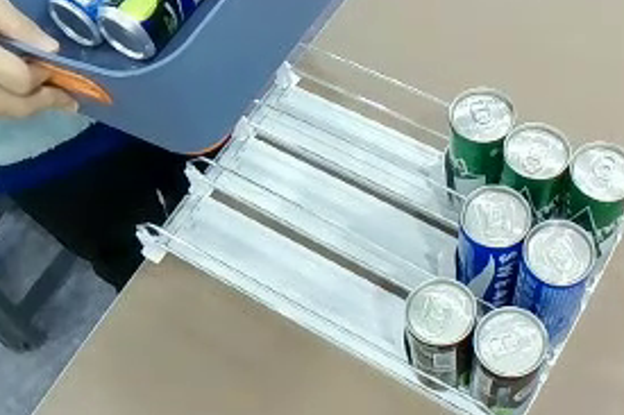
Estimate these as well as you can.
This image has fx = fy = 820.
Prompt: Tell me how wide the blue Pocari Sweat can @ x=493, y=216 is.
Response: Approximately 0.047 meters.

